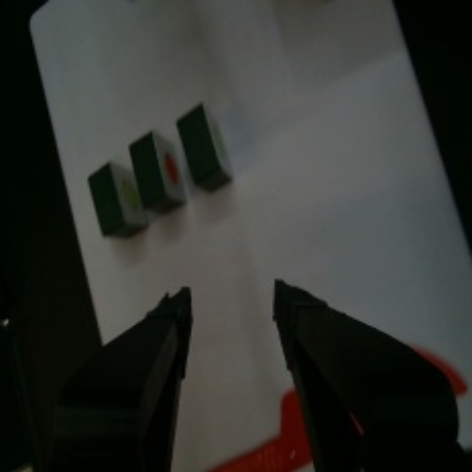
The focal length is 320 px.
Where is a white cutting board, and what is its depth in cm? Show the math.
Position in the image: (338, 192)
Opposite edges: (85, 268), (440, 161)
Span in the image = sqrt((440 - 85)**2 + (268 - 161)**2) = 371 px
Physical span ~ 26.9 cm
Depth = focal length * physical span / span in the image = 320 * 26.9 / 371 = 23.2 cm
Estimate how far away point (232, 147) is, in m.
0.238
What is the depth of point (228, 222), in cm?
23.9
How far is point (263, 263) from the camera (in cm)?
23.4
